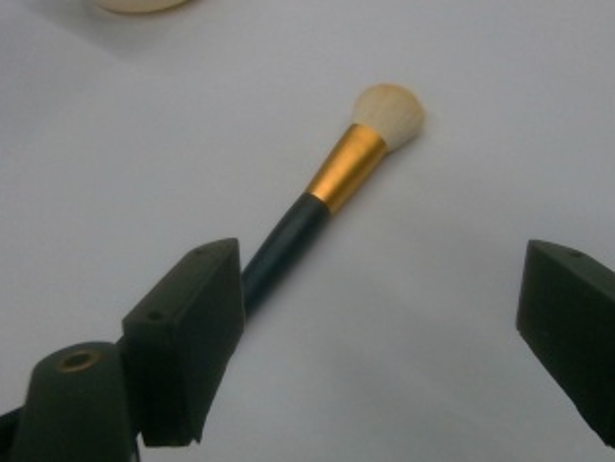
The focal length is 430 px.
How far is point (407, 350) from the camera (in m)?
0.174
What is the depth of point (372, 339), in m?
0.176
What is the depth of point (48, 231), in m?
0.203
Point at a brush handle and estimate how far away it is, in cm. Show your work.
Location: (299, 227)
Opposite edges: (263, 242), (291, 264)
Size in pixels = sqrt((291 - 263)^2 + (264 - 242)^2) = 36 px
Actual size: about 1.6 cm
Distance = focal length * actual size / size in pixels = 430 * 1.6 / 36 = 19.1 cm
